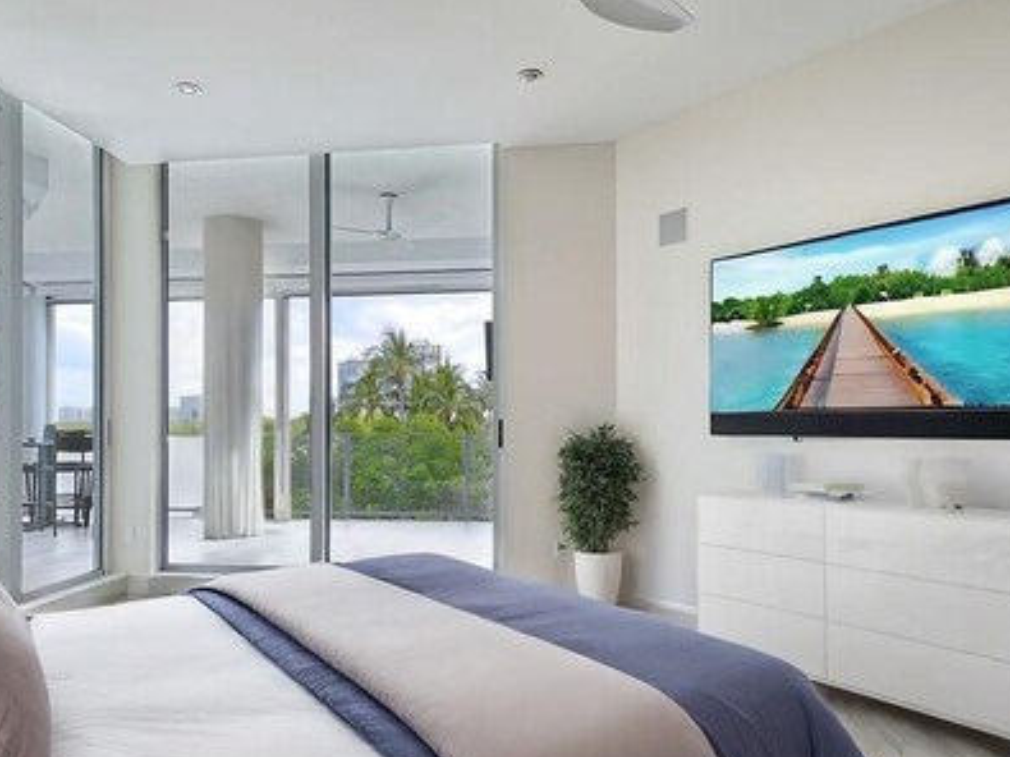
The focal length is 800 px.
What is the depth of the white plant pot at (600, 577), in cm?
454.3
